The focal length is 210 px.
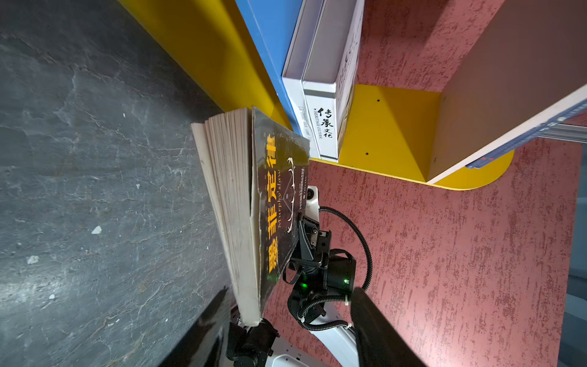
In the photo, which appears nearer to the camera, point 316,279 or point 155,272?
point 155,272

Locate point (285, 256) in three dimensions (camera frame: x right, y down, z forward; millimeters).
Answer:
(-6, 75, 225)

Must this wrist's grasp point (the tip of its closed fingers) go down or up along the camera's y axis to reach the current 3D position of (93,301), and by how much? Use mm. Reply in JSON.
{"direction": "down", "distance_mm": 78}

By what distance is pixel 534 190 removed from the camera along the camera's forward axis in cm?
67.4

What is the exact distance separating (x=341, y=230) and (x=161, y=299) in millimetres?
621

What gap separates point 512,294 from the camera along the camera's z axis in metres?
0.65

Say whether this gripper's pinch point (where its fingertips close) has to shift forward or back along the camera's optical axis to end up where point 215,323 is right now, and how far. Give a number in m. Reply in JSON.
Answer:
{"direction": "back", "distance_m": 0.019}

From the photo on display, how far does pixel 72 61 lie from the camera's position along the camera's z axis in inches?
7.06

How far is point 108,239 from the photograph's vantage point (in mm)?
237

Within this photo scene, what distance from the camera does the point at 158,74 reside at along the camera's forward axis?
254 millimetres

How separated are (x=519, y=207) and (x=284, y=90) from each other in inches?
34.85

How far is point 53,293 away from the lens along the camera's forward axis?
200mm

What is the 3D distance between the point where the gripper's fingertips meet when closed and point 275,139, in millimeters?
106

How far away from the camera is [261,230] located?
147 mm

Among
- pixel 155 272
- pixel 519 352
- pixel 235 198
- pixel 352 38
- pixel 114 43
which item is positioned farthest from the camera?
pixel 519 352

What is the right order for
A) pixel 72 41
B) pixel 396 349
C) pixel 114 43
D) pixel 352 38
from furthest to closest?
pixel 352 38 > pixel 114 43 > pixel 72 41 > pixel 396 349

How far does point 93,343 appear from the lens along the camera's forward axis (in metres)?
0.24

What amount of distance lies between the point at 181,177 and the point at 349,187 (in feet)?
2.10

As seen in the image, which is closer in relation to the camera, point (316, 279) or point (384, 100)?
point (316, 279)

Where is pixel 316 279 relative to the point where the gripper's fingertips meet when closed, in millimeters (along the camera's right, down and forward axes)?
(49, 127, 308)

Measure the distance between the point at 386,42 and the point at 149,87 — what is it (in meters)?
0.54

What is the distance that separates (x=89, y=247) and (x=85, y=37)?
0.19m

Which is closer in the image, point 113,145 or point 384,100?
point 113,145

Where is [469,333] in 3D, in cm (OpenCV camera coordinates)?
(57.6, 45.8, 66.5)

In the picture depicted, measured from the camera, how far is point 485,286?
67.1 cm

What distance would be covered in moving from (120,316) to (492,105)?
1.773 ft

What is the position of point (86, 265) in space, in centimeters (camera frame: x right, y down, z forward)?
(-22.1, 8.5, 22.2)
